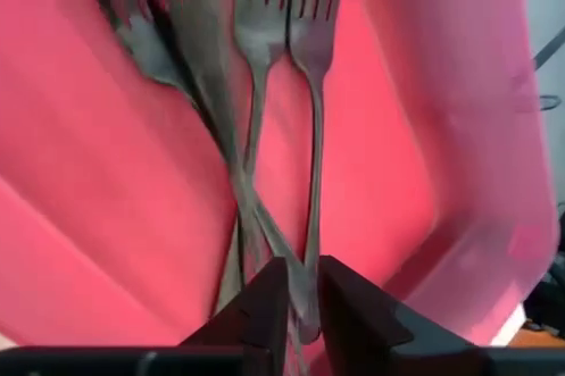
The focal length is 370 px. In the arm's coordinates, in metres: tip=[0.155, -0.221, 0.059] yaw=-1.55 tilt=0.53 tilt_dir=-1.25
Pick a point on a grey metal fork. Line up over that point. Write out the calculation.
Grey metal fork: at (251, 192)
Spot straight below the gripper: (224, 222)
Error right in the image ≈ 0.011 m
Error up in the image ≈ 0.014 m
Image right, in the arm's axes = (cos(yaw), sin(yaw)) = (cos(-1.55), sin(-1.55)) = (0.021, -1.000)
Image up, in the arm's axes = (-sin(yaw), cos(yaw)) = (1.000, 0.021)
Move = error right · image right + error up · image up = 0.011 · (0.021, -1.000) + 0.014 · (1.000, 0.021) = (0.014, -0.011) m
Target = tip + move = (0.155, -0.221) + (0.014, -0.011) = (0.169, -0.232) m
Length of the move = √(0.014² + (-0.011)²) = 0.018 m
Lined up before the move (within 0.02 m)? 0.018 < 0.02, so yes
